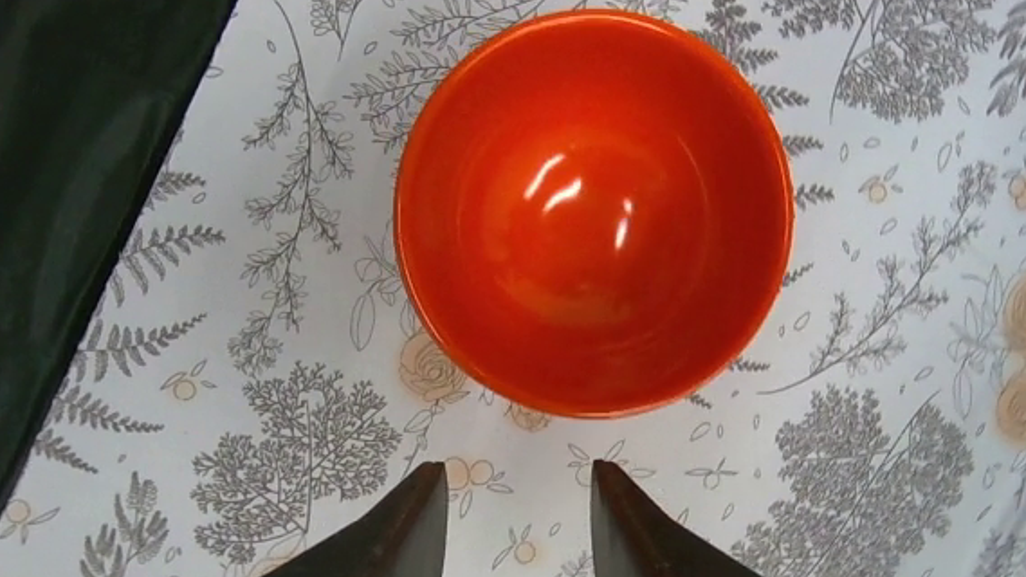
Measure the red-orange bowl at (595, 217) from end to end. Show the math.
True span ≈ 10.9 cm
Endpoints: (568, 14), (618, 415)
Apparent span = √((618 − 568)² + (415 − 14)²) = 404 px
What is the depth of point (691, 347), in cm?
21.4
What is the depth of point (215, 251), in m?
0.249
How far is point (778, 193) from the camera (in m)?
0.199
